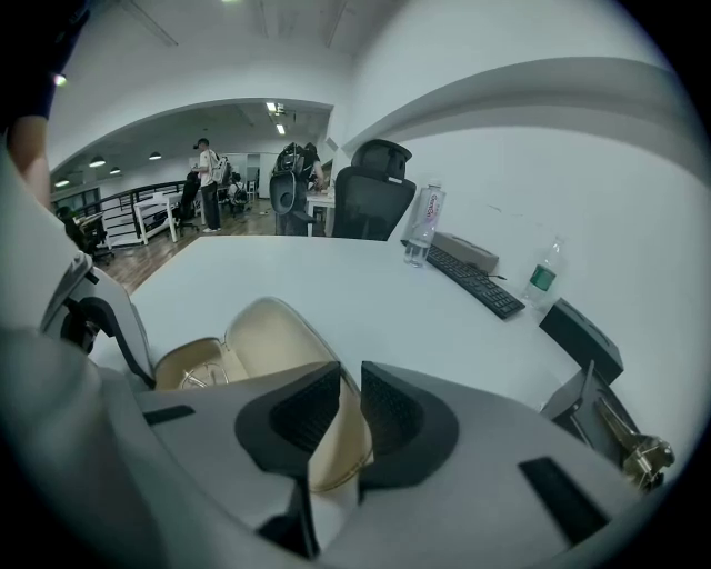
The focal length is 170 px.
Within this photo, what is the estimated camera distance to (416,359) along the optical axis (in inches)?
7.55

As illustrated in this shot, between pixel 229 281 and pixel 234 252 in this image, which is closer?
pixel 229 281

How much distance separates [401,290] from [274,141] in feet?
18.029

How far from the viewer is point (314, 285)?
0.301 m

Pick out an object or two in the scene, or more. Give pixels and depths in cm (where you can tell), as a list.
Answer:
- lid (278, 333)
- keyboard (479, 283): 38.2 cm

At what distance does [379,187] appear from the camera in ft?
2.366

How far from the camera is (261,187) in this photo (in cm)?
407.3

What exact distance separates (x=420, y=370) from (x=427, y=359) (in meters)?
0.022

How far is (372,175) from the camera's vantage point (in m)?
0.665

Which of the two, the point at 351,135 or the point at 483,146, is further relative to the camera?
the point at 351,135

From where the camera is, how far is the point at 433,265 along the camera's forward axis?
0.473 meters

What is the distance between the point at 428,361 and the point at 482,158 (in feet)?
2.646

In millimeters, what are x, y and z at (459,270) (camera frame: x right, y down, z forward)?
(298, -27, 429)

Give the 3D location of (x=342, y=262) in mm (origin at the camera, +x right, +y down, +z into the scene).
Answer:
(-26, -42, 398)

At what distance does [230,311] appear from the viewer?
0.680 ft

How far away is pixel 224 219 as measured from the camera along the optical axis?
10.144 ft

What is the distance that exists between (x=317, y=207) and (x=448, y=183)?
1411 mm

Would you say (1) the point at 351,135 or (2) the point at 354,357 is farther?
(1) the point at 351,135
